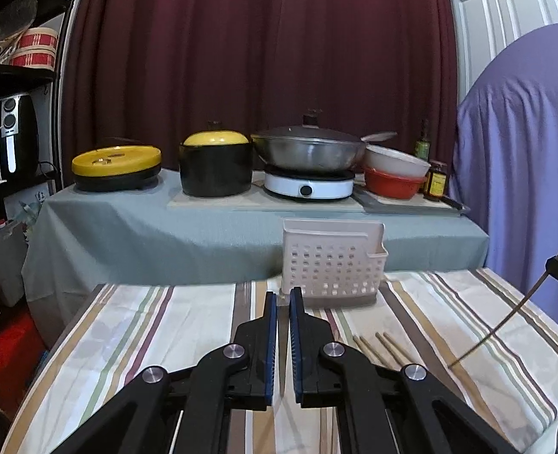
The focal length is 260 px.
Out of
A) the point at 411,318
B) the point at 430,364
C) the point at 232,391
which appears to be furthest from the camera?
the point at 411,318

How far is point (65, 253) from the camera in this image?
53.5 cm

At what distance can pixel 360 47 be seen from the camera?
0.883m

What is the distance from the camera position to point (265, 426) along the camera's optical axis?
231 millimetres

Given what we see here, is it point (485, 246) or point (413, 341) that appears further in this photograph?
point (485, 246)

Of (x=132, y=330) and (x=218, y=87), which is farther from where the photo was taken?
(x=218, y=87)

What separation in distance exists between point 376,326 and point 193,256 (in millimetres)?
408

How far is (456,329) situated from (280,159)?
53.9cm

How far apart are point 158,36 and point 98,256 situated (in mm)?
884

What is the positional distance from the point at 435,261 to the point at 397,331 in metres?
0.349

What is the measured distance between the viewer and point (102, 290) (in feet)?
1.462

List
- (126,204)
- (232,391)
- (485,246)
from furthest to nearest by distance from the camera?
(485,246) → (126,204) → (232,391)

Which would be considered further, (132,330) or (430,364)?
(132,330)

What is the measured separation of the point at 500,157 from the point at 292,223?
2.634 ft

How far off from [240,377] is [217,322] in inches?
14.55

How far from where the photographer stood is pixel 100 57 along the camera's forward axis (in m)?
0.748

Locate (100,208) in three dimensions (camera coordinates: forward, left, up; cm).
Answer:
(54.3, 44.4, 4.8)

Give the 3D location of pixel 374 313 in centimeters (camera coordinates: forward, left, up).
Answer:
(43.6, -17.3, -15.6)

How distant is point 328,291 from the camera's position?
0.444 metres

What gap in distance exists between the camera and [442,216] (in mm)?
690

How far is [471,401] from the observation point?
0.734 feet

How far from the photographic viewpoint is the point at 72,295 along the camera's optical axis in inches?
21.16

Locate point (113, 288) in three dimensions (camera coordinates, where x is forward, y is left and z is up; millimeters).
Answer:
(458, 346, -125)
